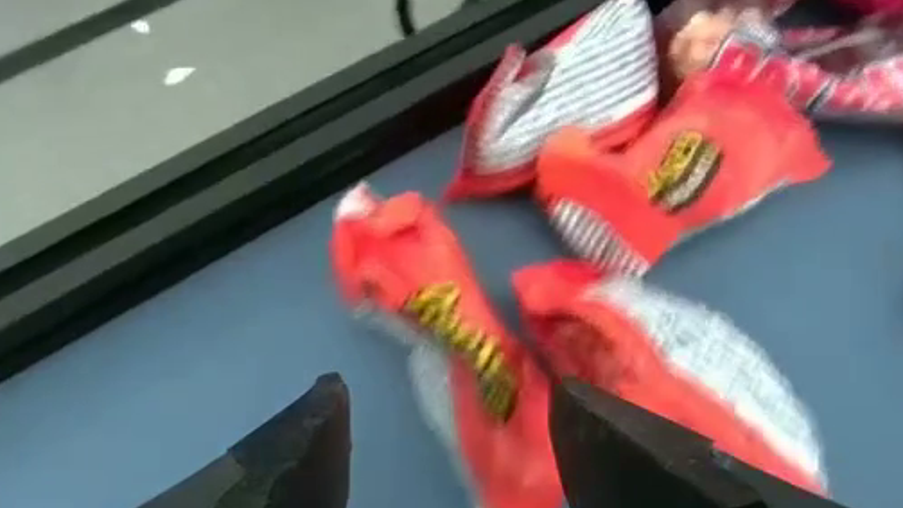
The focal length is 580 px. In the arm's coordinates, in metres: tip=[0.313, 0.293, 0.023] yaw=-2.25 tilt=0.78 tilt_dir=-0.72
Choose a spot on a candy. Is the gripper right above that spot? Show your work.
Candy: at (447, 349)
Where the gripper would land: (437, 434)
Offset right in the image ~ 0.001 m
Offset up in the image ~ 0.014 m
Image right, in the arm's axes = (cos(yaw), sin(yaw)) = (cos(-2.25), sin(-2.25)) = (-0.628, -0.778)
Image up, in the arm's axes = (-sin(yaw), cos(yaw)) = (0.778, -0.628)
Move = offset right * image right + offset up * image up = 0.001 * (-0.628, -0.778) + 0.014 * (0.778, -0.628) = (0.010, -0.010) m
New position = tip + move = (0.313, 0.293) + (0.010, -0.010) = (0.323, 0.283) m
Length of the move = sqrt(0.010**2 + (-0.010)**2) = 0.014 m
Lined up (within 0.02 m)? 0.014 < 0.02, so yes
